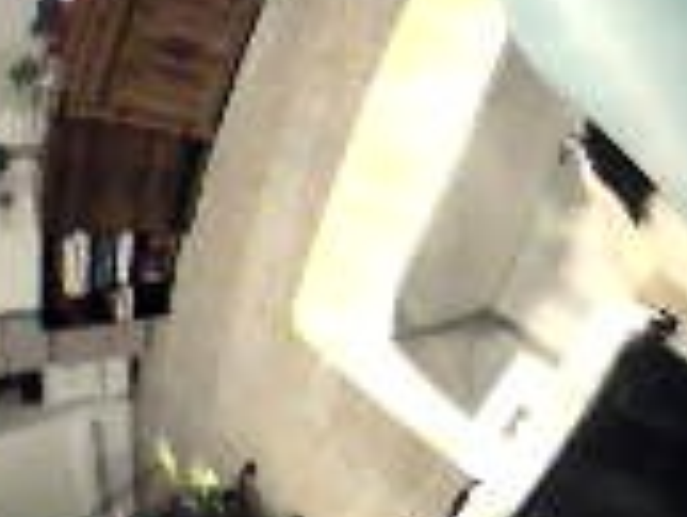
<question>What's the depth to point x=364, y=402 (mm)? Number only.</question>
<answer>1476</answer>
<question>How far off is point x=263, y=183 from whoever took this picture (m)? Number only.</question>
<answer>1.868</answer>
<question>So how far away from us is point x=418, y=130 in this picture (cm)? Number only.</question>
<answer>40.1</answer>
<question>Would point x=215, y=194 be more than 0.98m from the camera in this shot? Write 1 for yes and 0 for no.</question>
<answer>1</answer>
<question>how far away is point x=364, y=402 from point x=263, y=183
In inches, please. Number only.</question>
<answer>42.1</answer>
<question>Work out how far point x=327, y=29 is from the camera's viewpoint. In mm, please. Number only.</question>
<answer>1591</answer>
